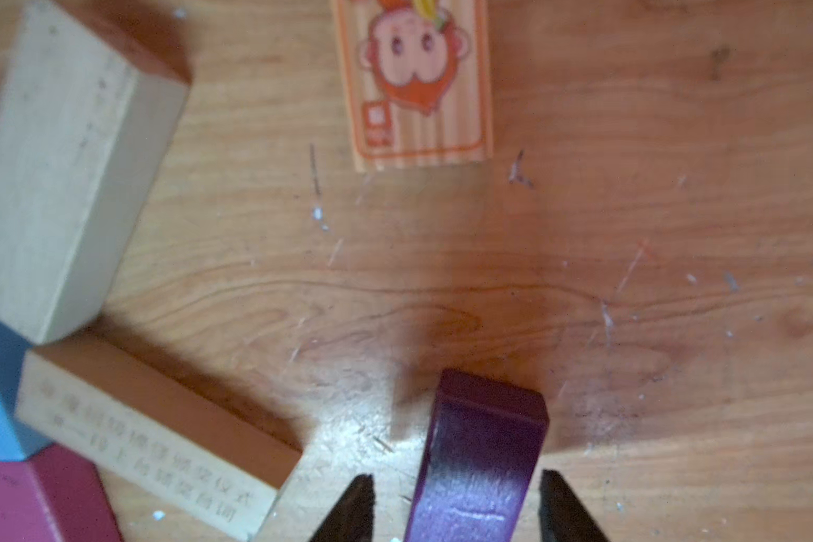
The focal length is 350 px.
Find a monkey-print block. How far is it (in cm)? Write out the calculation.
Position in the image: (411, 30)
Edges: (342, 77), (489, 66)
Apparent size = sqrt((489 - 342)^2 + (77 - 66)^2) = 147 px
Real size: about 2.9 cm
Depth = focal length * real size / apparent size = 350 * 2.9 / 147 = 6.9 cm
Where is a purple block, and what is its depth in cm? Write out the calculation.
Position in the image: (488, 418)
Edges: (419, 471), (523, 500)
Apparent size = sqrt((523 - 419)^2 + (500 - 471)^2) = 108 px
Real size: about 2.8 cm
Depth = focal length * real size / apparent size = 350 * 2.8 / 108 = 9.1 cm
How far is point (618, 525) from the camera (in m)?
0.11
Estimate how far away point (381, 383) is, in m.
0.10
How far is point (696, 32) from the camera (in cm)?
7.6
